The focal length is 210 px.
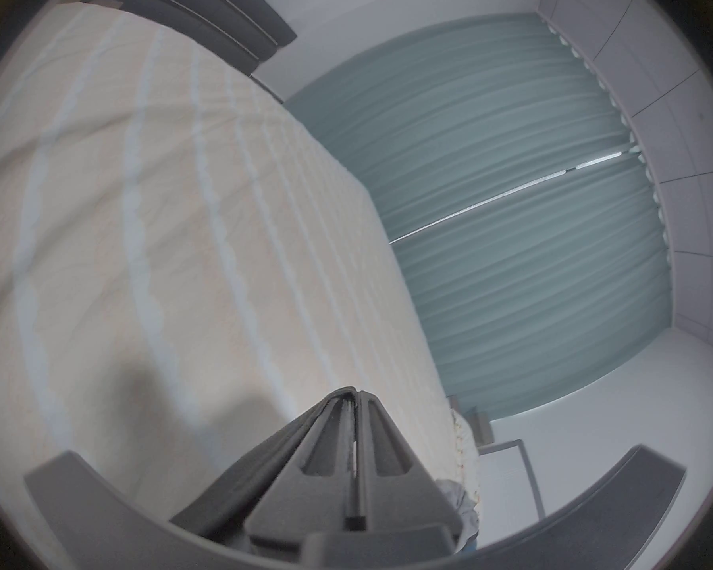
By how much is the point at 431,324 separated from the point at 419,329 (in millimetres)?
471

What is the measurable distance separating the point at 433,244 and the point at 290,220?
123.3 centimetres

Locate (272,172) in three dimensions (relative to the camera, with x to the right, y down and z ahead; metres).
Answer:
(-0.126, -0.171, 0.275)

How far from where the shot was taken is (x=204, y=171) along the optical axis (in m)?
0.159

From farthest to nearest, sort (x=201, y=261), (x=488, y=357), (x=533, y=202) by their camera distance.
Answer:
(x=488, y=357), (x=533, y=202), (x=201, y=261)

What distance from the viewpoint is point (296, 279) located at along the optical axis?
0.246 metres

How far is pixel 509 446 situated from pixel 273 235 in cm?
187.6

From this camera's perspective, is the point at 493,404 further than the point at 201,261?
Yes

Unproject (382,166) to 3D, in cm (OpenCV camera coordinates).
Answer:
(18.5, -85.3, 135.1)

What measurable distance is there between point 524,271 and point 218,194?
160.9 cm

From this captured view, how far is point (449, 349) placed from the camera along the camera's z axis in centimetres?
140.2

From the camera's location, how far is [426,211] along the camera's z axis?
1.312 meters

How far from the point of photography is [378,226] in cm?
101.3

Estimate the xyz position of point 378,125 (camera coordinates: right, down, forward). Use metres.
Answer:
(0.170, -1.182, 1.298)

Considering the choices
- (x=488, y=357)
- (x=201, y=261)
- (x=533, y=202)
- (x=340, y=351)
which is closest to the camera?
(x=201, y=261)

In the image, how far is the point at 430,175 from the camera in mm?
1259

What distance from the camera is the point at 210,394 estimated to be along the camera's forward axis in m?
0.109

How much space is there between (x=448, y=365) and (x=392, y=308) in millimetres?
1118

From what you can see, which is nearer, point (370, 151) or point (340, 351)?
point (340, 351)

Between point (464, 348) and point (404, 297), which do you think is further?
point (464, 348)

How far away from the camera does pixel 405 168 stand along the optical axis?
51.26 inches

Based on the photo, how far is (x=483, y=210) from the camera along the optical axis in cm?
118.9

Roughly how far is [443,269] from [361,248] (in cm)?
97.2
